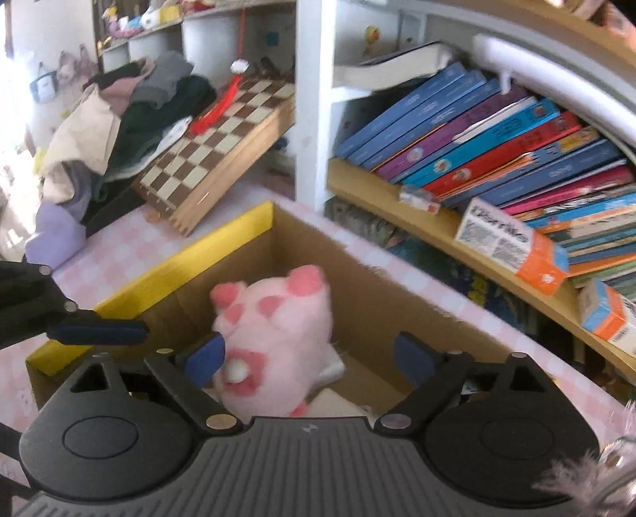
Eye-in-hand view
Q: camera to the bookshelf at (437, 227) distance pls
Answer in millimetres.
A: 339
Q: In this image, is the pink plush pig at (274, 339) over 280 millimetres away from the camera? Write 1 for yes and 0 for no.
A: 0
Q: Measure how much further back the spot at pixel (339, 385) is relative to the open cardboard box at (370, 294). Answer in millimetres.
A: 48
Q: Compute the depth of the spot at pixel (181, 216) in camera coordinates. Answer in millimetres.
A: 349
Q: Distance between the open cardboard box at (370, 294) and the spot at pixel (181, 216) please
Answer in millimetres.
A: 266
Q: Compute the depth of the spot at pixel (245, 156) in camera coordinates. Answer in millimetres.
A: 379
